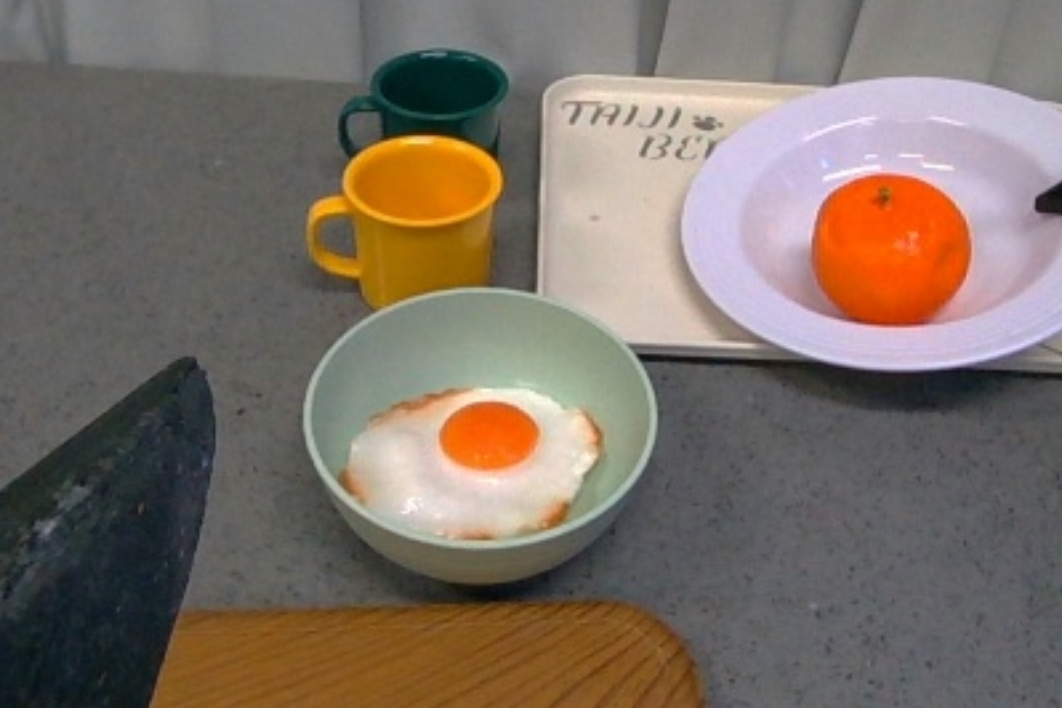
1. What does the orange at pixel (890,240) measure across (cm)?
7
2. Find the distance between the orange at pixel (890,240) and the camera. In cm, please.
51
